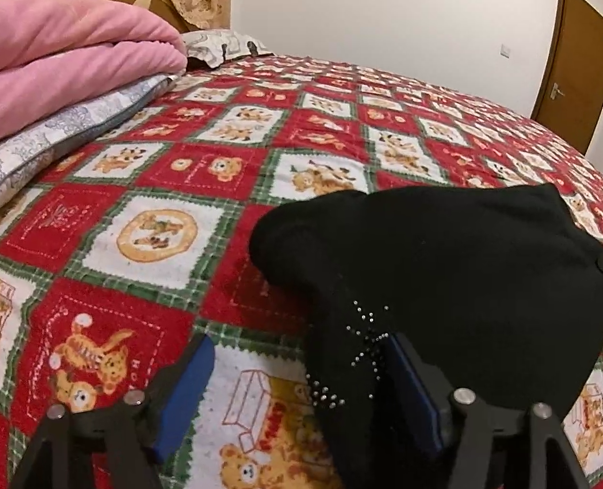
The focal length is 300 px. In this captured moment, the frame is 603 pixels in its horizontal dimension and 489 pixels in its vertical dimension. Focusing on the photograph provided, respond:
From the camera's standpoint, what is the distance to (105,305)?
0.122m

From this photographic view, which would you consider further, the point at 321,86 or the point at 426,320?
the point at 321,86

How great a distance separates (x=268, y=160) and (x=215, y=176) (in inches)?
2.00

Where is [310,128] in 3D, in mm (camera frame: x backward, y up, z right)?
(-329, 137, 11)

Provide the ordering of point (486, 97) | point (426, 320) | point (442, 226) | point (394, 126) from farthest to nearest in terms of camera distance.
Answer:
point (486, 97) > point (394, 126) > point (442, 226) > point (426, 320)

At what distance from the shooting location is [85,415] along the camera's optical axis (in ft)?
0.188

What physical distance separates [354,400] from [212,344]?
6.0cm

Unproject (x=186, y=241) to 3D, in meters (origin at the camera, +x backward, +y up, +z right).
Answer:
(-0.162, 0.003, -0.067)

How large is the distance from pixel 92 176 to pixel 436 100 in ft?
2.647

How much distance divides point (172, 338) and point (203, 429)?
0.141 feet

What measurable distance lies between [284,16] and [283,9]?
0.171ft

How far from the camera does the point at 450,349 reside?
0.345ft

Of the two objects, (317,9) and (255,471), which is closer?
(255,471)

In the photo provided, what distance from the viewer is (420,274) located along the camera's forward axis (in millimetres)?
126

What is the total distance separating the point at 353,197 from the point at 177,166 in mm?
159

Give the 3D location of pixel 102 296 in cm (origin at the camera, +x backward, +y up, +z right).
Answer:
(-12.5, -2.6, -10.3)

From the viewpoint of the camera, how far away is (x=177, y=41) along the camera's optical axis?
42.8 cm

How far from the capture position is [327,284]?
11.3 centimetres

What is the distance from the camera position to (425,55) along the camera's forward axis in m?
1.689

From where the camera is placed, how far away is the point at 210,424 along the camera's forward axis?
95 millimetres

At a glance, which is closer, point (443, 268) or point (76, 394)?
point (76, 394)

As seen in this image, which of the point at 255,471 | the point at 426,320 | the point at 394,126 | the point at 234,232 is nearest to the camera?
the point at 255,471

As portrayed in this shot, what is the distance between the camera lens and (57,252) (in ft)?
0.464
